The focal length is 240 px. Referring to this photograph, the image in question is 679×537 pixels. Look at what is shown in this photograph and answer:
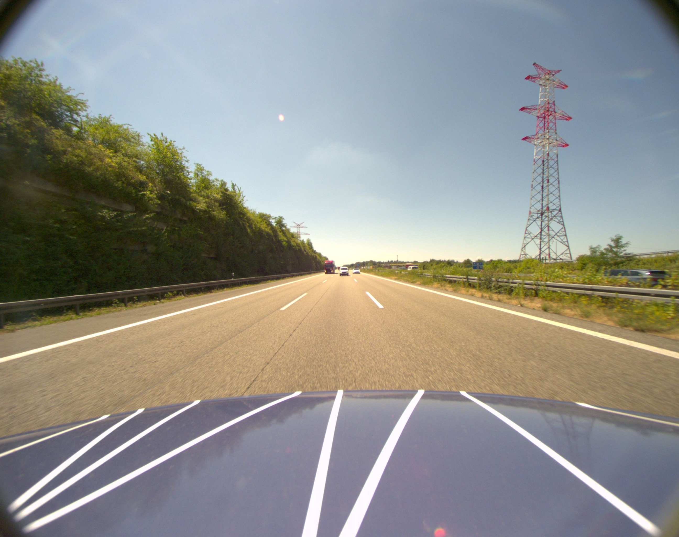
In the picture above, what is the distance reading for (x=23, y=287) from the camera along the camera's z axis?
29.9ft

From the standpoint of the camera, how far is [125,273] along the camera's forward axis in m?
13.7

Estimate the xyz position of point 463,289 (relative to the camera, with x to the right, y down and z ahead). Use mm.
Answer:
(8107, 1230, 15752)

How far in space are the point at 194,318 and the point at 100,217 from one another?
9.22m

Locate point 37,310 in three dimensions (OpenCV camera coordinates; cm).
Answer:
(-962, 123, 755)

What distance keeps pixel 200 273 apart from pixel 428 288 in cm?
1797

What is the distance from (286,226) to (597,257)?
57892mm

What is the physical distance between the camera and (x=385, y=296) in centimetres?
1313

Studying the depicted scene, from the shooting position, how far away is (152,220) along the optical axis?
16831mm

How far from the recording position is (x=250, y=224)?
3687 cm

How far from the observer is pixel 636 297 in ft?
20.8

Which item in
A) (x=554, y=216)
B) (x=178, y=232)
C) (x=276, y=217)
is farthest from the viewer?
(x=554, y=216)

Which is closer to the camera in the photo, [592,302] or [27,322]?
[592,302]

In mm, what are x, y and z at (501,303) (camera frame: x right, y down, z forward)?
(6604, 1335, 9818)

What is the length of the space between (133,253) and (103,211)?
133 inches

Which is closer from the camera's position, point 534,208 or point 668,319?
point 668,319

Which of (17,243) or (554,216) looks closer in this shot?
(17,243)

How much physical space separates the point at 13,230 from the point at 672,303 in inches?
837

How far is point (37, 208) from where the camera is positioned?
33.9 ft

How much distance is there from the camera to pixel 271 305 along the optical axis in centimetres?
1106

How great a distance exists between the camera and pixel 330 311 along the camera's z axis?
29.7ft

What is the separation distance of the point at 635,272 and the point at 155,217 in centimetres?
5174

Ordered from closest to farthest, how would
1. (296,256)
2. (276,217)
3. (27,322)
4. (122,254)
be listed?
(27,322)
(122,254)
(276,217)
(296,256)
